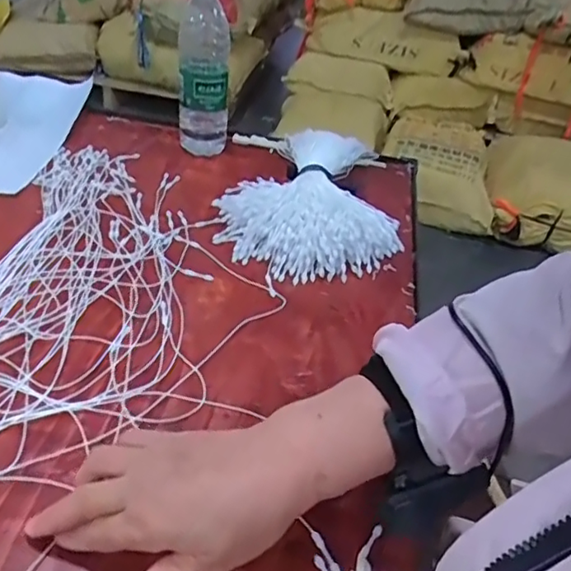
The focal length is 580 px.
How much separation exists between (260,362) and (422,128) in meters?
2.210

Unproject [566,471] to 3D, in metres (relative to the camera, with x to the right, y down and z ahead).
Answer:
(0.113, 0.075, 0.231)

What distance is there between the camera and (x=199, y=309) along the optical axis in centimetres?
54.1

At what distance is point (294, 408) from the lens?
353mm

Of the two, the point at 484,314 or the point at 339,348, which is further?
the point at 339,348

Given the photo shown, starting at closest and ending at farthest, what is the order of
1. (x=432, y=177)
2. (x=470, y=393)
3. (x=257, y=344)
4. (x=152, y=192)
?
1. (x=470, y=393)
2. (x=257, y=344)
3. (x=152, y=192)
4. (x=432, y=177)

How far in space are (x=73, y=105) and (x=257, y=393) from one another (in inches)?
22.32

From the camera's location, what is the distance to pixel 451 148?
2051 millimetres

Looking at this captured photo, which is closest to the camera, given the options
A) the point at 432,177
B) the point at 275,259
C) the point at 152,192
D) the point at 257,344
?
the point at 257,344

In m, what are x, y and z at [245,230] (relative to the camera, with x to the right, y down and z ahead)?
(-0.043, -0.060, 0.624)

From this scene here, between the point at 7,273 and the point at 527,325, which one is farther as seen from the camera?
the point at 7,273

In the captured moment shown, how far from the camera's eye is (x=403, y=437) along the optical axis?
0.336 meters

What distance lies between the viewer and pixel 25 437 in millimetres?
418

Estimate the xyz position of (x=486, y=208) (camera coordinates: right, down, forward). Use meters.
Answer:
(0.666, -0.254, 1.904)

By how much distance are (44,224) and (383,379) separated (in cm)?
43.6

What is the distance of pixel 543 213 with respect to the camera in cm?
184.5

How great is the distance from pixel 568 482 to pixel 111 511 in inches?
9.58

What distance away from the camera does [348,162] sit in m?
0.715

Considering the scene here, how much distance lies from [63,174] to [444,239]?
1.539 metres

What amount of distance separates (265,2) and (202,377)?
2.559m

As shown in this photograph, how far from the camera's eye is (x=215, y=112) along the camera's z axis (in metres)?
0.774

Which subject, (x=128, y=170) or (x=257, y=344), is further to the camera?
(x=128, y=170)

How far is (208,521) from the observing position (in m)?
0.315
